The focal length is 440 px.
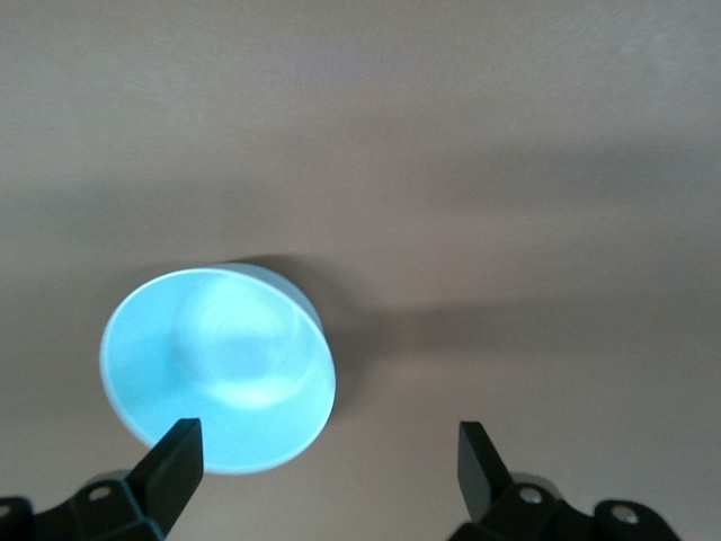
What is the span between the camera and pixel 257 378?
26.7 centimetres

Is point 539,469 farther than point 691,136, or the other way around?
point 539,469

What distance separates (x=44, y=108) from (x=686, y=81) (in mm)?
323

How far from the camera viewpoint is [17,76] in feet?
0.71

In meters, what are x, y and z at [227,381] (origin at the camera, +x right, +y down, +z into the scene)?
(-0.084, 0.068, 0.269)

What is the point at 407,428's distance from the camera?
27.9 cm

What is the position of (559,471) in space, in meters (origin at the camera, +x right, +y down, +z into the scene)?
(0.130, 0.133, 0.287)

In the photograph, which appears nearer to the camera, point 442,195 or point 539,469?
point 442,195

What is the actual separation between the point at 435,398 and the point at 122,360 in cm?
18.0

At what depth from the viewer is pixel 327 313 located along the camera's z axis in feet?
0.84

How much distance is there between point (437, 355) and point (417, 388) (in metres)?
0.03

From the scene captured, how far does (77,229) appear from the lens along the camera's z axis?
24.2 centimetres

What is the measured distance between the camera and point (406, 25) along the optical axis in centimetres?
20.6

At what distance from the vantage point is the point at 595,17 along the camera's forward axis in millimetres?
204

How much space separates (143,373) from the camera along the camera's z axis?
240 millimetres

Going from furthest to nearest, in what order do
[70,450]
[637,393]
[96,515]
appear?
[70,450]
[637,393]
[96,515]

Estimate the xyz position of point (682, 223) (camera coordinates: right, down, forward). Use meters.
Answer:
(0.173, -0.026, 0.234)

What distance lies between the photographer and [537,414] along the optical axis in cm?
27.4

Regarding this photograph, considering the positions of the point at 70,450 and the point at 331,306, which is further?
the point at 70,450

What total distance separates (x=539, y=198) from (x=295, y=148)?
131mm

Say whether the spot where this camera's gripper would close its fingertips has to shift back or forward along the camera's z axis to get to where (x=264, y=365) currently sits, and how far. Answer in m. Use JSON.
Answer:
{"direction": "forward", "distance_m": 0.101}

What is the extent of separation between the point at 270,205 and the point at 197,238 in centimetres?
4.6

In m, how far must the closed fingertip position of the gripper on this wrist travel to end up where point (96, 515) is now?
0.08

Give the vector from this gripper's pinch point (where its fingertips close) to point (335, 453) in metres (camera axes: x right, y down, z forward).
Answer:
(-0.008, 0.060, 0.123)

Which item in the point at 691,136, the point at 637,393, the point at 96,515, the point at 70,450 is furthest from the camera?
the point at 70,450

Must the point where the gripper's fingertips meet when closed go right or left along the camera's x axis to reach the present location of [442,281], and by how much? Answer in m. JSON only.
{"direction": "right", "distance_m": 0.055}
